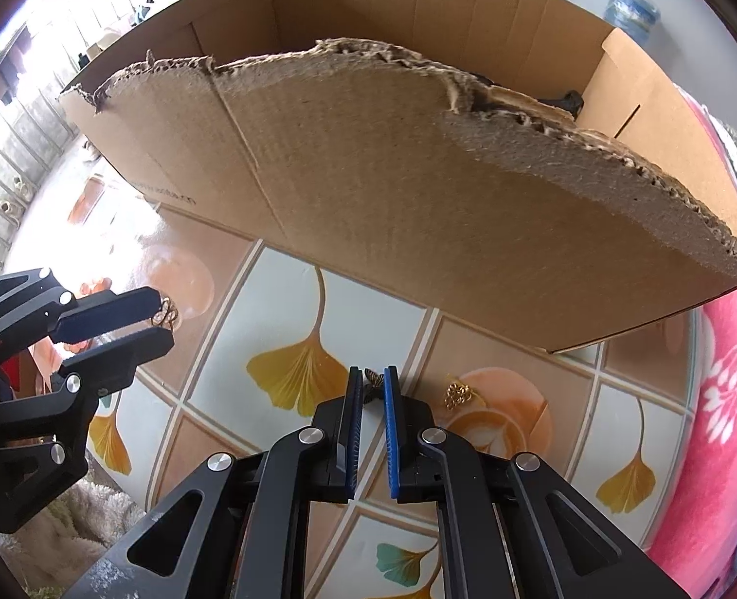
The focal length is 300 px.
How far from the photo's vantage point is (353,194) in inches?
3.05

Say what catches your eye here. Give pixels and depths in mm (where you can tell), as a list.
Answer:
- gold butterfly earring (374, 383): 124 mm
- torn cardboard box (417, 181): 62 mm
- pink floral bed (728, 386)

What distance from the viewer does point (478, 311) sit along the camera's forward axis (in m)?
0.12

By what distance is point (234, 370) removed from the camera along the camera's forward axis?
0.422 feet

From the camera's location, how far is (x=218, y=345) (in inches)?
5.21

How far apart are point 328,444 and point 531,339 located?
0.10m

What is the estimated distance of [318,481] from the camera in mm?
63

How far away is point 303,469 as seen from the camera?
6.5 cm

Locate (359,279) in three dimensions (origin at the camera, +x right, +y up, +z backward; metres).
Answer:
(-0.004, 0.009, -0.140)

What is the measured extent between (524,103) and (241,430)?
14.9 centimetres

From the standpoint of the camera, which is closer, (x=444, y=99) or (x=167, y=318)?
(x=444, y=99)

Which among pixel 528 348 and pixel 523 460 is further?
pixel 528 348

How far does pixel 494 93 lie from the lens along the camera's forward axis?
0.04 metres

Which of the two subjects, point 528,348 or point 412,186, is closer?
point 412,186

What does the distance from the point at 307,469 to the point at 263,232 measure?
4.31 inches

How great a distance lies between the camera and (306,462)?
6.8cm

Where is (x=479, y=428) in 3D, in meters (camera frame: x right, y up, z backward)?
(0.049, -0.057, -0.118)

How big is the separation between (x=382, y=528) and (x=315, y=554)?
0.117ft
